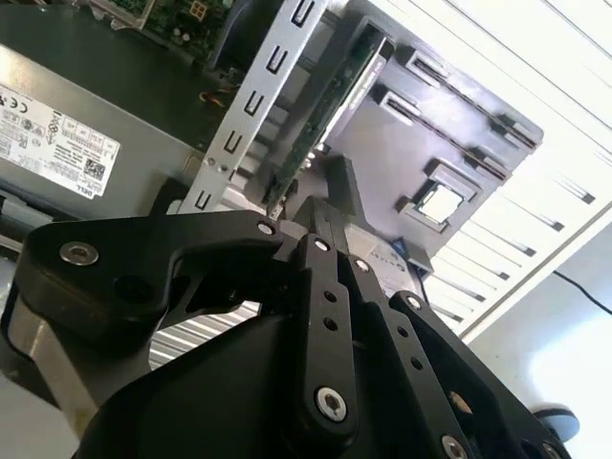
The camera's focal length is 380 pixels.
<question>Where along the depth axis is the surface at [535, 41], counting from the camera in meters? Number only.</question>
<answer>0.311</answer>
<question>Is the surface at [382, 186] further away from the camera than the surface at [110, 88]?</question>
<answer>yes</answer>
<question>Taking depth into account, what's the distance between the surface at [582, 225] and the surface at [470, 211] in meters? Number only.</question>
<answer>0.131</answer>
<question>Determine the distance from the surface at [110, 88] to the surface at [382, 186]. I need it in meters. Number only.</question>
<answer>0.251</answer>
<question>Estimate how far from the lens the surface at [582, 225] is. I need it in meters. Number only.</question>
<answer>0.402</answer>
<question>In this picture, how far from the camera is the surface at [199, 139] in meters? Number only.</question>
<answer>0.214</answer>
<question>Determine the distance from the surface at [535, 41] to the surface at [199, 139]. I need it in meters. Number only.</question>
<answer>0.290</answer>
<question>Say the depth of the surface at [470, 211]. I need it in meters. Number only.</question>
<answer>0.386</answer>
